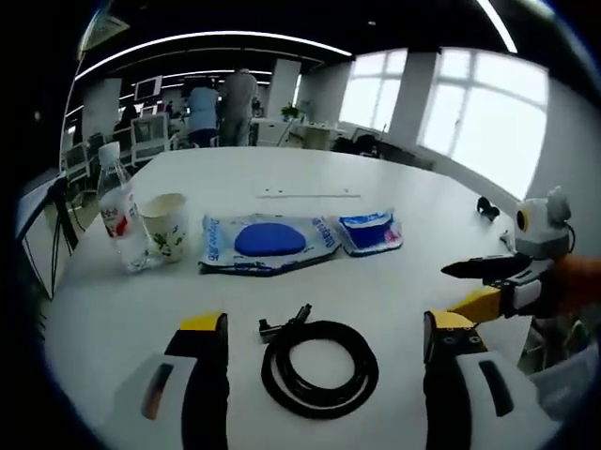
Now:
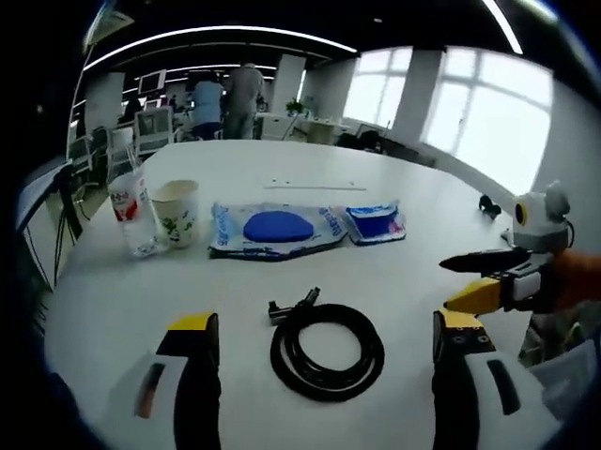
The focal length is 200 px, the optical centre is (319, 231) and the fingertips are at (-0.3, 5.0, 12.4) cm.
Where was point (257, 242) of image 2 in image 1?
[248, 256]
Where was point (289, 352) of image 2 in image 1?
[280, 370]
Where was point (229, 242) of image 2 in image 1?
[220, 257]
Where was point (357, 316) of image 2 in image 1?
[349, 332]
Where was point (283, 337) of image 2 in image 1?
[274, 354]
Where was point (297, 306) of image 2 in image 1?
[287, 324]
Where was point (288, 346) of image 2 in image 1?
[279, 364]
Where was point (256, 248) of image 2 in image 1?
[247, 263]
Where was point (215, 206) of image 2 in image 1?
[205, 219]
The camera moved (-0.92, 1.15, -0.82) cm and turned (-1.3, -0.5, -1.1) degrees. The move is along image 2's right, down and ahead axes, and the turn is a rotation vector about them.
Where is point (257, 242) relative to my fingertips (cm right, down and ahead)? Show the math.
Match in image 1: (248, 256)
Lens distortion: small
Without the rotation = (248, 256) rotated by (1.3, 0.5, 1.1) degrees = (250, 250)
Parallax in y = 250 - 242 = 8 px, too small to triangulate
Depth ≈ 27.8 cm
Right of the camera ≈ -8.9 cm
Down from the camera ≈ 1.6 cm
Offset = (right, down, depth) - fingertips = (-8.9, 1.6, 27.8) - (-0.3, 5.0, 12.4) = (-8.6, -3.4, 15.4) cm
Between the fingers? no
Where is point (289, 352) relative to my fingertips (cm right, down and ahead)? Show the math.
Match in image 1: (280, 370)
Lens distortion: too large to triangulate
Depth ≈ 15.9 cm
Right of the camera ≈ -2.8 cm
Down from the camera ≈ 11.2 cm
Offset = (right, down, depth) - fingertips = (-2.8, 11.2, 15.9) - (-0.3, 5.0, 12.4) = (-2.5, 6.2, 3.5) cm
Between the fingers? no
